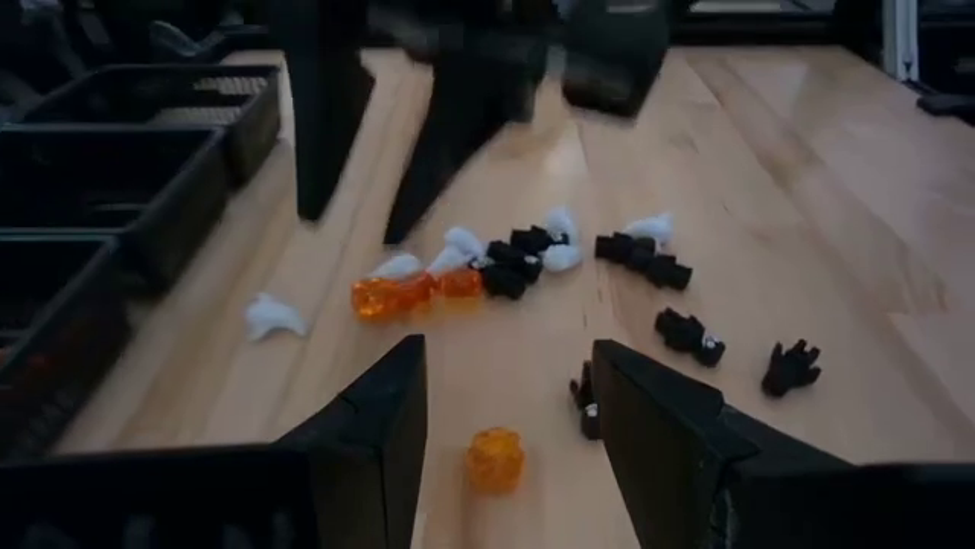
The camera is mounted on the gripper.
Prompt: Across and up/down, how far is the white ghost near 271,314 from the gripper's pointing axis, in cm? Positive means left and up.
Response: [12.1, -4.7]

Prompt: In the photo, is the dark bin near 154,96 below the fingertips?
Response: no

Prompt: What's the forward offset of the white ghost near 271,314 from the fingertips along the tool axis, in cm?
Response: 13.1

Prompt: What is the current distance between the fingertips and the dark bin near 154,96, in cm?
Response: 44.5

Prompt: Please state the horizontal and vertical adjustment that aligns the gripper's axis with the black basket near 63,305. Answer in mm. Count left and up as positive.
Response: [183, -22]

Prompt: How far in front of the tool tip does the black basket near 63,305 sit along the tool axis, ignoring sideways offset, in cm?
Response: 8.4

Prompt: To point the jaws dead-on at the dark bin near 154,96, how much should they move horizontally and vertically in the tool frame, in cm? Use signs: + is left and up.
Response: [28.9, 5.9]

